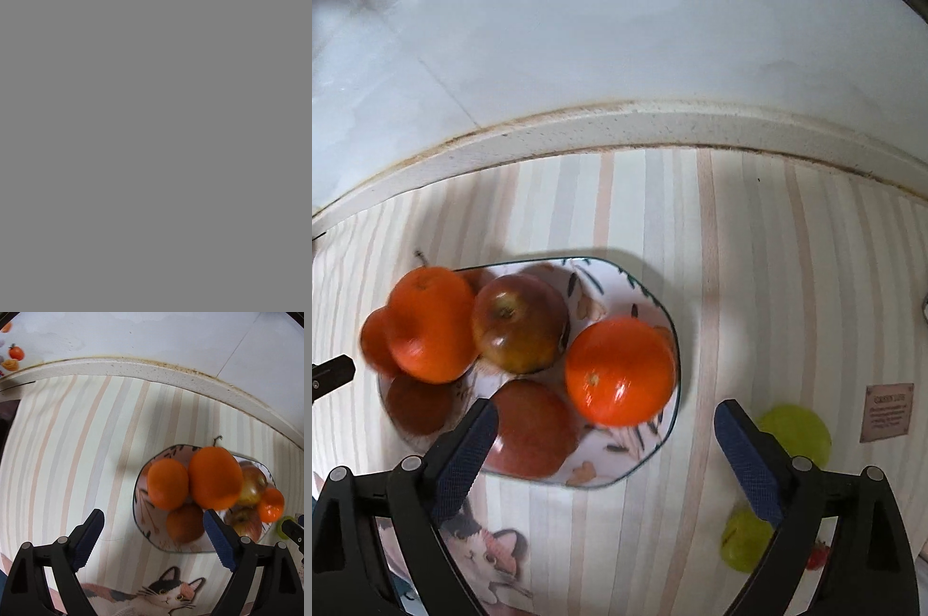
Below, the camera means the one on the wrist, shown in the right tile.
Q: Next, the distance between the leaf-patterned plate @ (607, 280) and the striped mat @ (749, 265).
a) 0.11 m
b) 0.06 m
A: a
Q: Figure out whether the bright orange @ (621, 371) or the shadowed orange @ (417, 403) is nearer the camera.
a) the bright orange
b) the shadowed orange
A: a
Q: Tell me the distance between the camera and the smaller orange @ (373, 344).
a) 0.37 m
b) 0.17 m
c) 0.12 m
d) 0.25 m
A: b
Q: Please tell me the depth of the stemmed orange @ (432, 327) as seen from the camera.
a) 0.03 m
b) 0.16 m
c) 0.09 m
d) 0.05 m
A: b
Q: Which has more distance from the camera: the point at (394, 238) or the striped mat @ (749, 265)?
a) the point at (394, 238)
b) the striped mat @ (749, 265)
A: a
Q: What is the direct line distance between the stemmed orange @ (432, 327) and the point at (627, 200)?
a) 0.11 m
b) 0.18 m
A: b
